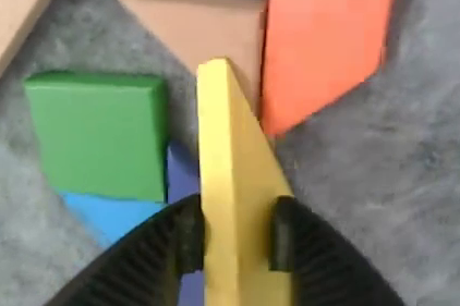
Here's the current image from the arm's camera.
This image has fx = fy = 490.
Which half of the photo would you search to find the green square, right or left?
1) left 2) right
1) left
Would a gripper moving from the brown triangle to the green square need to go rightward in the frame?
1) no 2) yes
1) no
In a NumPy image array indexed as img[row, col] with row 0 at the top, is the row index of the green square smaller than that of the brown triangle?
1) no 2) yes
1) no
